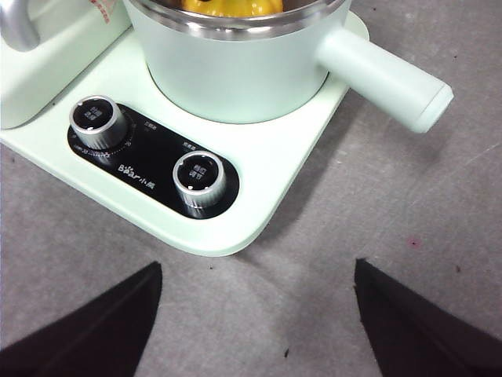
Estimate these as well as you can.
From the hand camera's perspective, the steamer at (228,75) is offset from the gripper centerline by 5.8 centimetres up.
To center on the steamer at (228,75), the arm must translate left.
Along the gripper's pointing direction, the steamer at (228,75) lies ahead of the fingertips by 12.7 centimetres.
